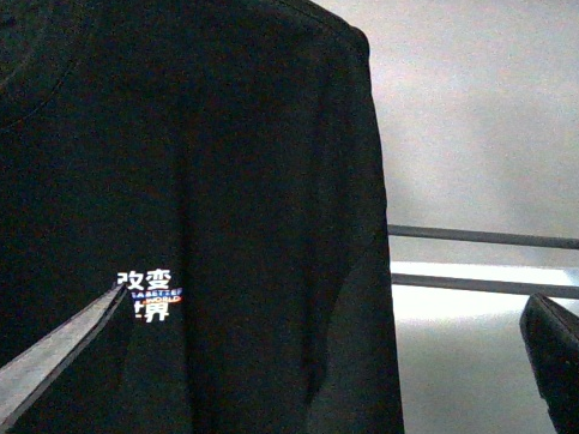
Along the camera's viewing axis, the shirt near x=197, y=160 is 10.2 in out.
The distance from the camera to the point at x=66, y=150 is 9.3 in.
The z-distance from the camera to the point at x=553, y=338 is 3.5 in.
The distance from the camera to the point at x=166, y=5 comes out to 8.9 in.
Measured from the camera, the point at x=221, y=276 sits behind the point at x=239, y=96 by 1.7 in.
